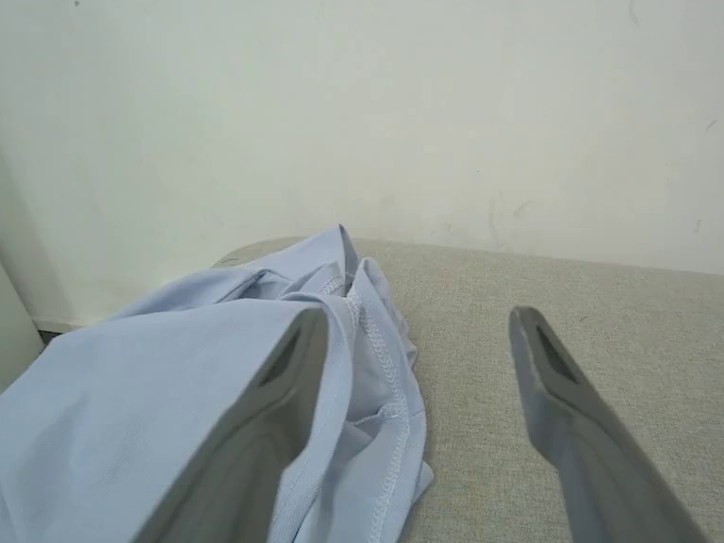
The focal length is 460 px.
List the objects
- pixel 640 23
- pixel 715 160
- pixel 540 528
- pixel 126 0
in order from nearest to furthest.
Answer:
pixel 540 528 < pixel 640 23 < pixel 715 160 < pixel 126 0

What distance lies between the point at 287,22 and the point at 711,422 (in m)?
0.55

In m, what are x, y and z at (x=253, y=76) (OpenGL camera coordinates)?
(-0.132, 0.236, -0.578)

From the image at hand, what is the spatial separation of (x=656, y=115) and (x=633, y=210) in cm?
12.3

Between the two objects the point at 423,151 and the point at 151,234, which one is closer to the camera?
the point at 423,151

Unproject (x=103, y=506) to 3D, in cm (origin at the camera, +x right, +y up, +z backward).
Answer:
(-11.8, -10.8, -23.2)

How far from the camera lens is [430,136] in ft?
1.85

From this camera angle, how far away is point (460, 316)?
0.37 m

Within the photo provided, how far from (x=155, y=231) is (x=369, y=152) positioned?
375 mm

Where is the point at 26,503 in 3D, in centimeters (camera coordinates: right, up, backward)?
(-15.4, -10.7, -23.5)

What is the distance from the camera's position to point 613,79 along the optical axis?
468 mm

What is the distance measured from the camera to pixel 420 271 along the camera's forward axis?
1.430 ft

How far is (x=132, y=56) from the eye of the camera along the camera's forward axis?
600 millimetres

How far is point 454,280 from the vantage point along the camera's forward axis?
1.363 ft

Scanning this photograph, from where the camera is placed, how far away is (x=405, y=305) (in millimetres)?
385

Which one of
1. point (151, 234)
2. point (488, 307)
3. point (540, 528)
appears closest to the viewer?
point (540, 528)

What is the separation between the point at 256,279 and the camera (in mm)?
347

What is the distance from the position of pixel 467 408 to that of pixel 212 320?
158 mm

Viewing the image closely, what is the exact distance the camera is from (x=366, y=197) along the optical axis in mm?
637

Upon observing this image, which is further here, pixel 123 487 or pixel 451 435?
pixel 451 435

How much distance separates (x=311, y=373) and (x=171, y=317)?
214mm

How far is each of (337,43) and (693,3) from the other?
0.38 meters

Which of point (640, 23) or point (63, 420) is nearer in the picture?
point (63, 420)
